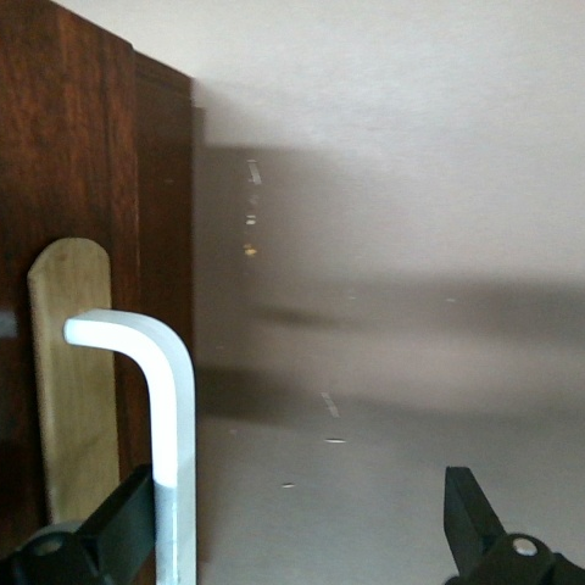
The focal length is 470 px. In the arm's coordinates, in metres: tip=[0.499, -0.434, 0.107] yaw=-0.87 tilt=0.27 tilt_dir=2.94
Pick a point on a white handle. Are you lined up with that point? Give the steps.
White handle: at (168, 416)
Spot straight below the gripper: (361, 353)
Offset right in the picture ≈ -0.031 m
Offset up in the picture ≈ 0.036 m (measured in the arm's xy plane; from this camera angle, the point appears below the landing spot)
Picture right, in the arm's axes = (cos(yaw), sin(yaw)) = (cos(-0.87), sin(-0.87)) = (0.645, -0.764)
Picture up, in the arm's axes = (-sin(yaw), cos(yaw)) = (0.764, 0.645)
Move = offset right × picture right + offset up × picture up = -0.031 × (0.645, -0.764) + 0.036 × (0.764, 0.645) = (0.008, 0.047) m
Goal = tip + move = (0.499, -0.434) + (0.008, 0.047) = (0.507, -0.387) m
Distance to move = √(0.008² + 0.047²) = 0.048 m
Lined up (within 0.02 m)? 0.048 ≥ 0.02, so no
